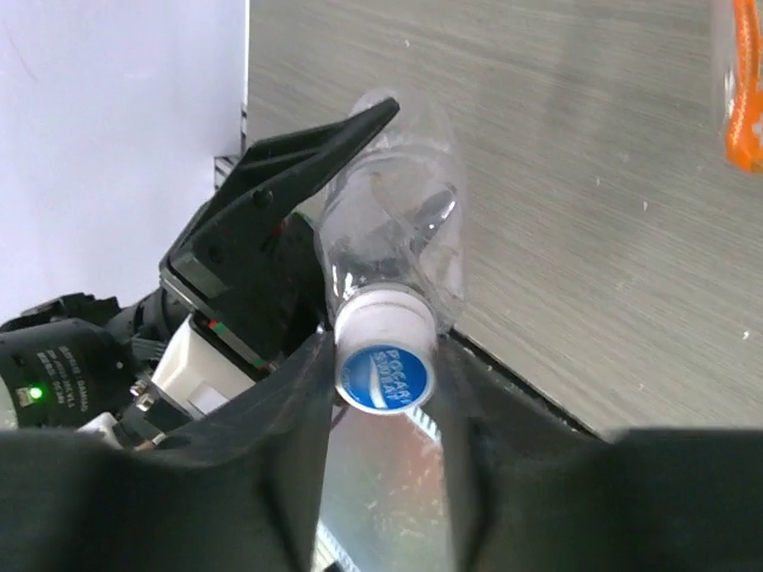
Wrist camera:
Depth reading at the bottle cap? -> The distance from the camera to the bottle cap comes out to 5.7 inches.
